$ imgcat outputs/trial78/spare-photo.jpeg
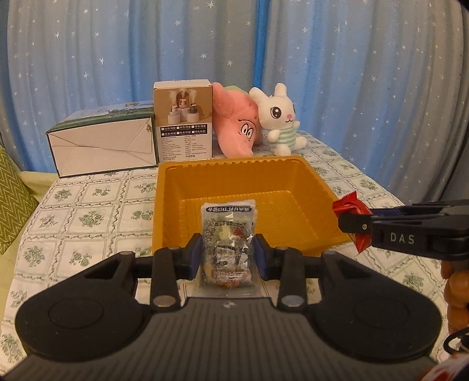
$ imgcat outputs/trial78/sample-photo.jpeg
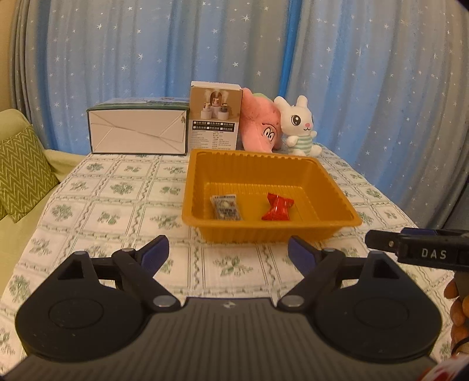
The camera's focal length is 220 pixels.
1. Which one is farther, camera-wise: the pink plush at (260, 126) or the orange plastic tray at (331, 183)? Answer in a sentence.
The pink plush sits farther back.
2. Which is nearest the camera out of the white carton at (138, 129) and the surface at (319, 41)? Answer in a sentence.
The white carton at (138, 129) is closest.
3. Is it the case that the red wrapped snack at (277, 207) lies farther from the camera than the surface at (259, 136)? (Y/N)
N
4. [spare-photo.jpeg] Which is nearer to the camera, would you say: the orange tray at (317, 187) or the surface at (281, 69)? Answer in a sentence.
Pretty sure it's the orange tray at (317, 187).
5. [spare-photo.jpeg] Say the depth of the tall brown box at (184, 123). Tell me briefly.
Approximately 48.5 cm.
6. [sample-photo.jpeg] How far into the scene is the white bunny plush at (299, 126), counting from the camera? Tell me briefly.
Around 56.4 cm.
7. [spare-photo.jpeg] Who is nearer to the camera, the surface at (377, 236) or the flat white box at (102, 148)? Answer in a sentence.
The surface at (377, 236) is the nearer one.
